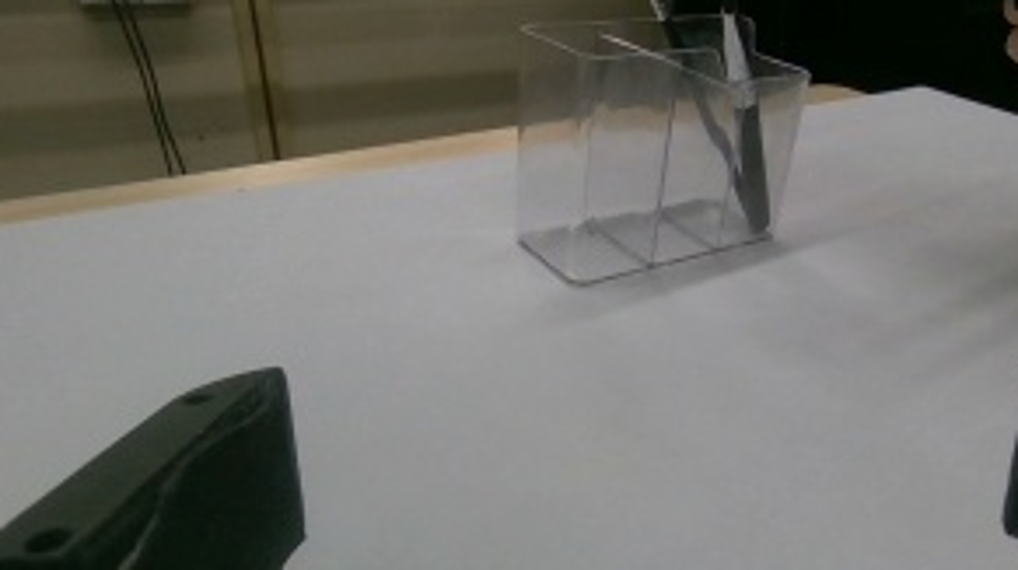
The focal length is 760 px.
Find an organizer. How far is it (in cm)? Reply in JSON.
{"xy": [659, 145], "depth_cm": 32.3}
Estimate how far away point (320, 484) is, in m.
0.230
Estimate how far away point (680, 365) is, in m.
0.296
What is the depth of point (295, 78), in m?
1.433
